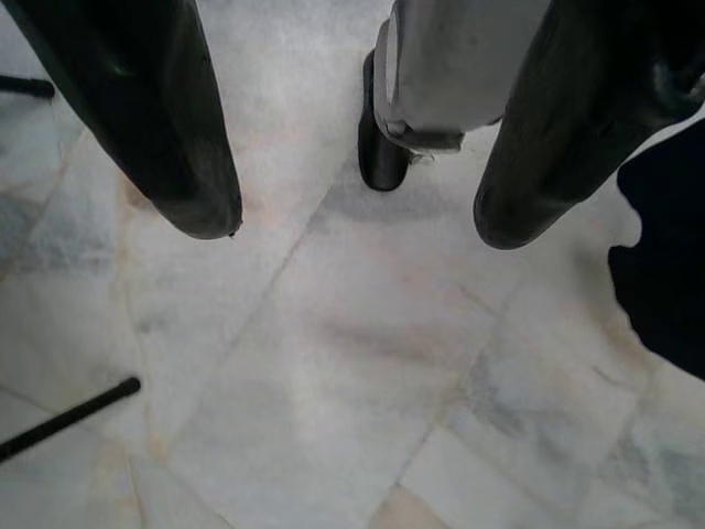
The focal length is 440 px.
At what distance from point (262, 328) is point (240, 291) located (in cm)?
6.3

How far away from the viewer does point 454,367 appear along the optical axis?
65.5 centimetres

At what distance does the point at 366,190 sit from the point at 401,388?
294 mm

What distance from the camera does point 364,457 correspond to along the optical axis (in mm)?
651

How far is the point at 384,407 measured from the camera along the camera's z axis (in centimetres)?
65.0

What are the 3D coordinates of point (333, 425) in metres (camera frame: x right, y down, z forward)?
(-0.026, 0.222, 0.646)

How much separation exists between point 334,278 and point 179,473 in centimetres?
35.9

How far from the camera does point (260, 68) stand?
601 millimetres

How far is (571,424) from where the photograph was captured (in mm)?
673

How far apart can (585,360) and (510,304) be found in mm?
149

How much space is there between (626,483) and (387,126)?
68.4 centimetres

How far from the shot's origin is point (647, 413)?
2.242 feet

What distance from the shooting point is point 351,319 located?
0.643 m

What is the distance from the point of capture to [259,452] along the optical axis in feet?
2.099

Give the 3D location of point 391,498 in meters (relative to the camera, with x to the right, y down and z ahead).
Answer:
(0.061, 0.336, 0.657)

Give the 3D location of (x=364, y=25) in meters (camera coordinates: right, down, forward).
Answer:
(0.018, -0.345, 0.608)

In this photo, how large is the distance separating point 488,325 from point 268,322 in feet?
1.066

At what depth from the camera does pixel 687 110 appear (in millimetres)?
64
